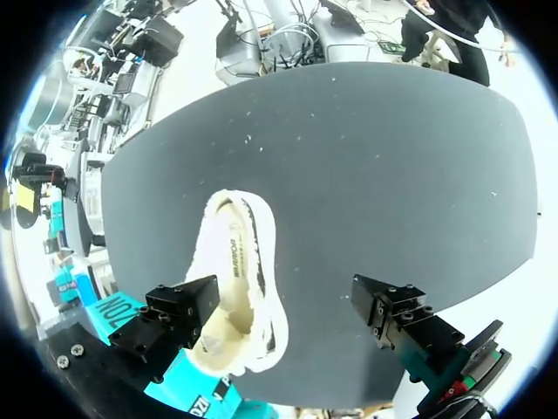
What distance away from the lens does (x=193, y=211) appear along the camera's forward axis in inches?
10.01

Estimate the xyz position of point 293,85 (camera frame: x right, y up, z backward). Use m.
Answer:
(0.012, 0.172, -0.202)

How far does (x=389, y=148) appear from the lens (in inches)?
7.19

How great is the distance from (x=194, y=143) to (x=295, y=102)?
16.0cm

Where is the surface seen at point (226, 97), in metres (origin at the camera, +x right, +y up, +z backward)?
(-0.087, 0.176, -0.226)

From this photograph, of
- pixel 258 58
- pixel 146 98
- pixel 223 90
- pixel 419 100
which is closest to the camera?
pixel 419 100

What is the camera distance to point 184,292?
70 millimetres

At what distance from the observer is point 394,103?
0.17 metres

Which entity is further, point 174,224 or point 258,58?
point 258,58

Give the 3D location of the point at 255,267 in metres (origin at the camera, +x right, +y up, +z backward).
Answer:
(-0.026, -0.049, -0.165)

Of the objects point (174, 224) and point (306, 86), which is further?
point (174, 224)

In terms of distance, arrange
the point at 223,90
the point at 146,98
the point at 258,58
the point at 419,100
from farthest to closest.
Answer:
the point at 146,98 > the point at 258,58 > the point at 223,90 > the point at 419,100

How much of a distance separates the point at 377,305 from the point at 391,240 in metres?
0.15

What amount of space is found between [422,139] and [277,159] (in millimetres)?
189

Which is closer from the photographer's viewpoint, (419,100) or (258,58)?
(419,100)

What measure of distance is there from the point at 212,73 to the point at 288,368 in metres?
1.64

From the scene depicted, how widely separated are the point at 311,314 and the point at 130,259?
1.401 ft

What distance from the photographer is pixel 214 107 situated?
0.762 feet

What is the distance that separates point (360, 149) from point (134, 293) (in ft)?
1.93

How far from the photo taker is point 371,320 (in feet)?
0.25

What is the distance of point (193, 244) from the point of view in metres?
0.26

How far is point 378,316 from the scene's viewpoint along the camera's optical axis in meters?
0.07

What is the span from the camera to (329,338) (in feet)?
0.73
